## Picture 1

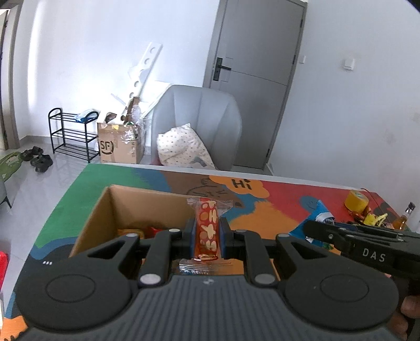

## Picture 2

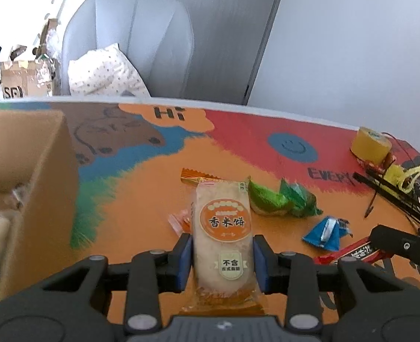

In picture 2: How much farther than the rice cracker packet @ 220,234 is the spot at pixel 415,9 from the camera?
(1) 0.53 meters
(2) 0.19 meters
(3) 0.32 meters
(1) 0.53 meters
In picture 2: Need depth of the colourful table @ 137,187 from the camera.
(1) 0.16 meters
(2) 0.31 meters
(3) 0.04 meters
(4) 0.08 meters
(2) 0.31 meters
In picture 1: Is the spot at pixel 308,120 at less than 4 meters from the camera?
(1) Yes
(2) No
(1) Yes
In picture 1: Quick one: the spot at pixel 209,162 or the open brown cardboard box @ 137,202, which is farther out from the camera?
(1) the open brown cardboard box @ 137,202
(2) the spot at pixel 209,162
(2) the spot at pixel 209,162
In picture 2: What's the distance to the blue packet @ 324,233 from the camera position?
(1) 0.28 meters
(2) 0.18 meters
(1) 0.28 meters
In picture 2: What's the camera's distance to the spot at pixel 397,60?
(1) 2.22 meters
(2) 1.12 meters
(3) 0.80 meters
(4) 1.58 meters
(3) 0.80 meters
